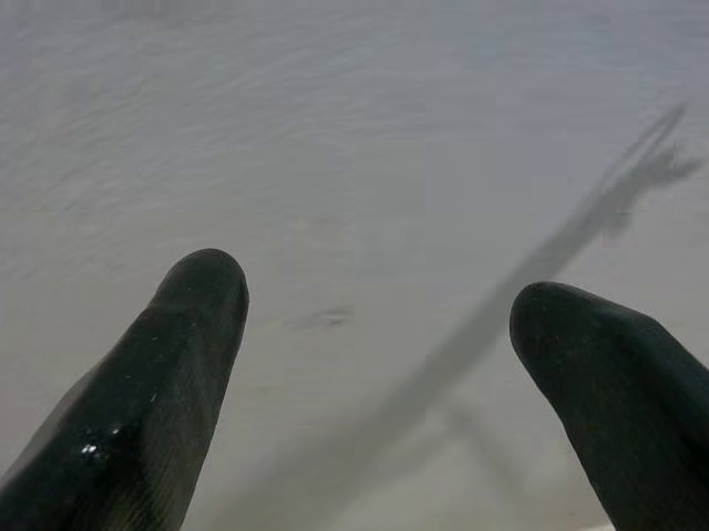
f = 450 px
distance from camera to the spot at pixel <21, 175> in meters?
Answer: About 0.141 m.
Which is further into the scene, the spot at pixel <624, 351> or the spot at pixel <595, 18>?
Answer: The spot at pixel <595, 18> lies farther out.
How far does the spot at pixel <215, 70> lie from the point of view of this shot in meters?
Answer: Approximately 0.135 m.
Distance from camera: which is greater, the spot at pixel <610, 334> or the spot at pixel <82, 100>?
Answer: That's the spot at pixel <82, 100>.
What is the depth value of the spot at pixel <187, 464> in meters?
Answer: 0.069 m or so.
